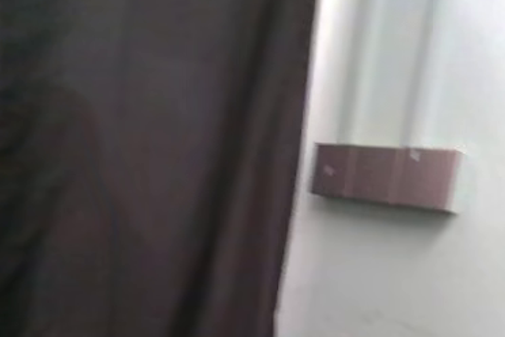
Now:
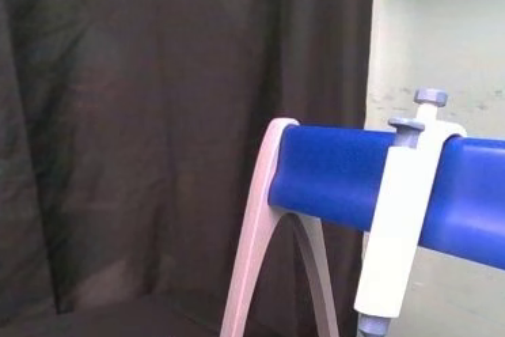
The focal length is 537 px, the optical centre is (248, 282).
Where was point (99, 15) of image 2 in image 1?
[70, 212]
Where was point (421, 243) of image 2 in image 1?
out of view
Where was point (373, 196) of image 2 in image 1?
out of view
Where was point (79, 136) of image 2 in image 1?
[35, 303]
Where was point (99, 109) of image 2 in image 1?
[57, 283]
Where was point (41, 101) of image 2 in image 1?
[8, 275]
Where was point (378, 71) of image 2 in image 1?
[294, 269]
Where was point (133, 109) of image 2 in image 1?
[86, 284]
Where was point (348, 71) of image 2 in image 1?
[269, 270]
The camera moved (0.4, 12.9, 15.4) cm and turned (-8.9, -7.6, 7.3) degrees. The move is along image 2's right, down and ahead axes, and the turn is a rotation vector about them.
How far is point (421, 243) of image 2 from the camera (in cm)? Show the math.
Same point in image 1: out of view, so can't triangulate
Estimated depth ≈ 33.8 cm
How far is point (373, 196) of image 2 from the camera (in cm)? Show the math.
Same point in image 1: out of view, so can't triangulate
Estimated depth ≈ 37.3 cm
